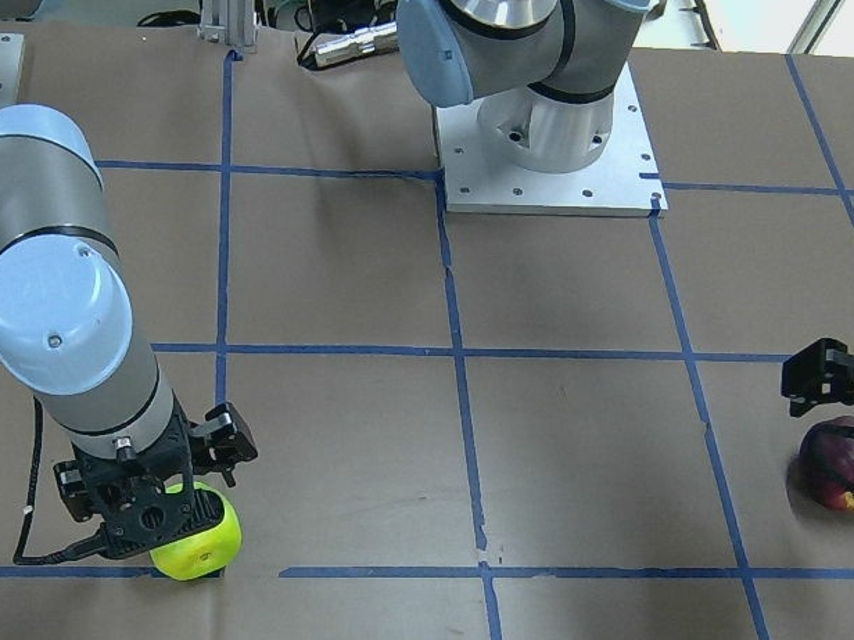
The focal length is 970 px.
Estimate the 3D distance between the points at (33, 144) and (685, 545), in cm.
66.4
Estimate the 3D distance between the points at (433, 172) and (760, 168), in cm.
39.6
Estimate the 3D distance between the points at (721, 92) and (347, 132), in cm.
47.9
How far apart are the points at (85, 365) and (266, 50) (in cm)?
79.9
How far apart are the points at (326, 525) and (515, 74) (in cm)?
47.2
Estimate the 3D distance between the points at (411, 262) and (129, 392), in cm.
54.3
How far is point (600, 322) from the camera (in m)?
1.01
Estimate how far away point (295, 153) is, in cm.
110.6
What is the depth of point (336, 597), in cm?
84.4
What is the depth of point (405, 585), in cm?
85.7
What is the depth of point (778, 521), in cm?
90.1
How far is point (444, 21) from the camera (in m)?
0.88
